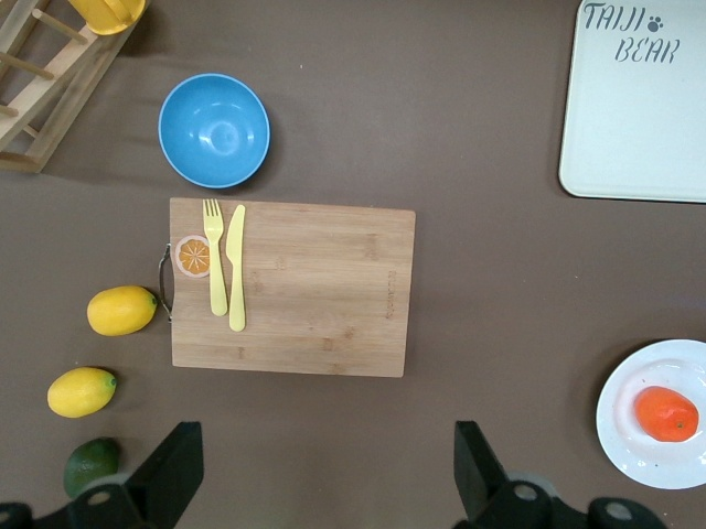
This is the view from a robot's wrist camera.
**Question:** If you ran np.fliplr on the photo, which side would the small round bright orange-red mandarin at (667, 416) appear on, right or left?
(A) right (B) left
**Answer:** (B) left

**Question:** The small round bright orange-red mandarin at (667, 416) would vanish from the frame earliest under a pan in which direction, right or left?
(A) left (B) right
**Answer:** (A) left

